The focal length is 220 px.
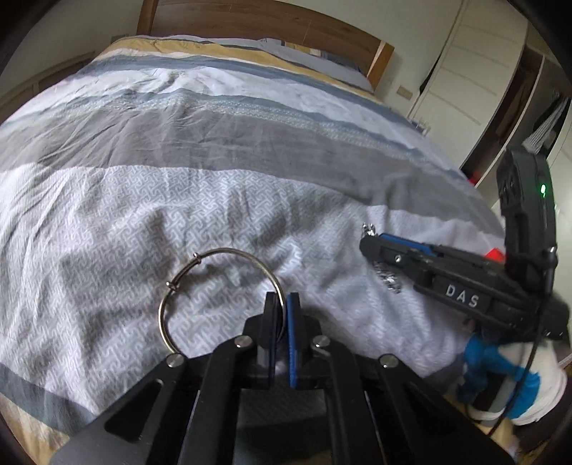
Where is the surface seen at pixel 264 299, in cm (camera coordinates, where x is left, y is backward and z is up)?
(1.1, -12.3, -3.4)

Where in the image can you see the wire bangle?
(218, 297)

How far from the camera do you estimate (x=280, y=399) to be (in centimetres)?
8.8

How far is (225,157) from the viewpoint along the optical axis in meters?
0.186

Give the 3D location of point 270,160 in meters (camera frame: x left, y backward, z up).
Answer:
(0.013, -0.208, 0.080)

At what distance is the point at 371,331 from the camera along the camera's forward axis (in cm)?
13.1

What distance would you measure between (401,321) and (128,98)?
1.560 feet

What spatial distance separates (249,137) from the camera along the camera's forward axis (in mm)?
228

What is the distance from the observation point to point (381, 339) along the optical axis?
128 mm

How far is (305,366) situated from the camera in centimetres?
6.6

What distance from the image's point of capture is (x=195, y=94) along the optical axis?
296 mm

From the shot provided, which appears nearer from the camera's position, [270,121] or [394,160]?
[270,121]

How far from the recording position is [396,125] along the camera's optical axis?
0.648 metres

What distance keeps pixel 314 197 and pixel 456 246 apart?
21.4cm

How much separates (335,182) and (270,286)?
0.469 ft

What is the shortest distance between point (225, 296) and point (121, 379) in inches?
2.97

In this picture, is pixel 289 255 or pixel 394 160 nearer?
pixel 289 255

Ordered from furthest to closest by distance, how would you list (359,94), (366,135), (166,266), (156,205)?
1. (359,94)
2. (366,135)
3. (156,205)
4. (166,266)
